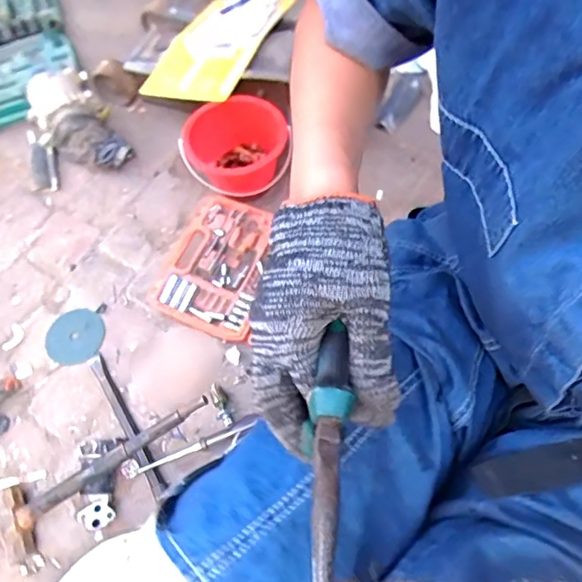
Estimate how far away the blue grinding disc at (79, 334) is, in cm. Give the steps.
Endpoints: (45, 336), (105, 336)
Physical size: about 10.3 cm
Size in pixels = 105 - 45 = 60 px
Focal length: about 500 px
Distance = focal length * physical size / size in pixels = 500 * 10.3 / 60 = 85.8 cm
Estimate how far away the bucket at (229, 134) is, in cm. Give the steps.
Endpoints: (178, 145), (289, 145)
Physical size: about 21.0 cm
Size in pixels = 289 - 178 = 111 px
Distance = focal length * physical size / size in pixels = 500 * 21.0 / 111 = 94.6 cm
